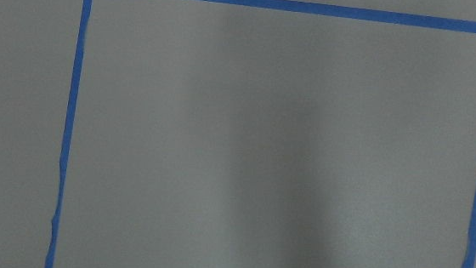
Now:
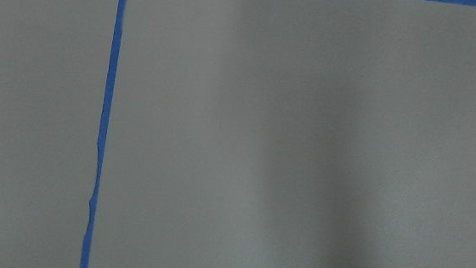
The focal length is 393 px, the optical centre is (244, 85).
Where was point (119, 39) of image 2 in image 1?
[81, 59]
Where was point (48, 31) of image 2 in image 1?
[9, 51]
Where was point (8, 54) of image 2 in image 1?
out of view
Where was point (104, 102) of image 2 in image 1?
[66, 121]
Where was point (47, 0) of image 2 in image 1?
[8, 21]
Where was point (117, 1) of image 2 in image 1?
[79, 22]
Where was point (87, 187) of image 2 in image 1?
[49, 207]
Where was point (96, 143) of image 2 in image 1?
[58, 162]
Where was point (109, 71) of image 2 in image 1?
[71, 90]
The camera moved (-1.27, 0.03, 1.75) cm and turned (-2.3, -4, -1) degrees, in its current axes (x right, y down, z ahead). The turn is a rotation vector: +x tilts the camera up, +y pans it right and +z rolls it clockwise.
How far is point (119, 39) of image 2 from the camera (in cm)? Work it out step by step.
Match in image 1: (81, 59)
Lens distortion: small
With the camera's turn undone = (81, 59) rotated by (2.3, 4, 1) degrees = (112, 41)
Shift in x = 112 - 119 = -7 px, too small to triangulate
Depth by eye ≈ 39.6 cm
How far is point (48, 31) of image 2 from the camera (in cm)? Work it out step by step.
Match in image 1: (9, 51)
Lens distortion: small
With the camera's turn undone = (9, 51) rotated by (2.3, 4, 1) degrees = (45, 33)
Shift in x = 45 - 48 = -3 px, too small to triangulate
Depth by eye ≈ 41.5 cm
